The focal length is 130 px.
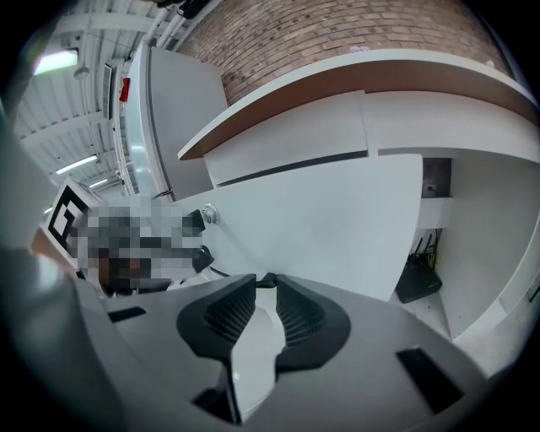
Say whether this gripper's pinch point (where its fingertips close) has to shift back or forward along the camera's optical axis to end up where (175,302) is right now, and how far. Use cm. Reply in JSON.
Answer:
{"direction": "back", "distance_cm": 5.7}

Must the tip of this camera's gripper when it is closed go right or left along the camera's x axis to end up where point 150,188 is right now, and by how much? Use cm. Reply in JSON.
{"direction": "left", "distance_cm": 46.6}

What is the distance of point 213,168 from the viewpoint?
272 mm

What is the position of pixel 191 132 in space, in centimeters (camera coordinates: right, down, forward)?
(-36.0, -38.8, 49.2)

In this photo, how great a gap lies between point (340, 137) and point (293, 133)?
0.213ft

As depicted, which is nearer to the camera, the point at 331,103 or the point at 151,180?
the point at 331,103

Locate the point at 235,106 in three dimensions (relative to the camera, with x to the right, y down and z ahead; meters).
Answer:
(-0.039, -0.130, 0.126)

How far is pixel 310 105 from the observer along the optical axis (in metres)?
0.13

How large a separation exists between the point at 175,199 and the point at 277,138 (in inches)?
18.76

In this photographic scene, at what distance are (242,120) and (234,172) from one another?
107mm

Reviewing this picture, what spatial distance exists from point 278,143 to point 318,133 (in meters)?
0.06

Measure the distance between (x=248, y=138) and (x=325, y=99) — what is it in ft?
0.43

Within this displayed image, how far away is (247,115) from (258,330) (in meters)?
0.72

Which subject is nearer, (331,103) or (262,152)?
(331,103)

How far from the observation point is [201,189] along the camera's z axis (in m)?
0.55

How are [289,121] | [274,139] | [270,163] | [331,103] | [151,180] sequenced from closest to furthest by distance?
[331,103], [289,121], [274,139], [270,163], [151,180]

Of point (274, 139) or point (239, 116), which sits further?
point (274, 139)

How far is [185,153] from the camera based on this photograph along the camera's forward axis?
0.697 ft

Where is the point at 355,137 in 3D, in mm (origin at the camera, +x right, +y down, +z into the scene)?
(110, -95, 128)

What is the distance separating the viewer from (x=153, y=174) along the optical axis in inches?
14.59

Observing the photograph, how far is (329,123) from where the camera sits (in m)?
0.14

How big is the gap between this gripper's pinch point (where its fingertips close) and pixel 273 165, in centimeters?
16.2

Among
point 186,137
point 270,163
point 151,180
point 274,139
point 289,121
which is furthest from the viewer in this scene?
point 186,137

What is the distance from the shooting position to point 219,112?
0.62 metres

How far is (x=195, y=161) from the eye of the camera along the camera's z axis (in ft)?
1.71

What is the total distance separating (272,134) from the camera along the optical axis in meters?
0.18

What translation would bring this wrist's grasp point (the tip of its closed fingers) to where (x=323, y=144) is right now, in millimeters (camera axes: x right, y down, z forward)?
(81, -146, 45)
